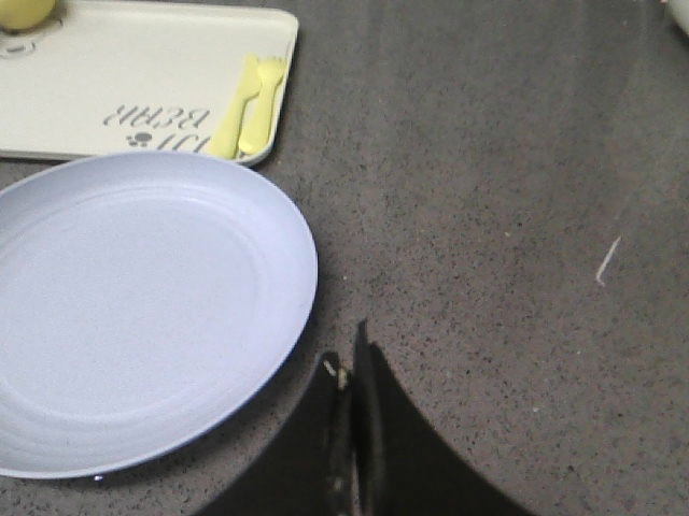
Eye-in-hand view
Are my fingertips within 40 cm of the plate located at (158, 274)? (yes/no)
Yes
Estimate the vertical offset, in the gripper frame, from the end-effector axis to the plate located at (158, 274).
6.6 cm down
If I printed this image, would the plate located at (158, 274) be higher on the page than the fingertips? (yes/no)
Yes
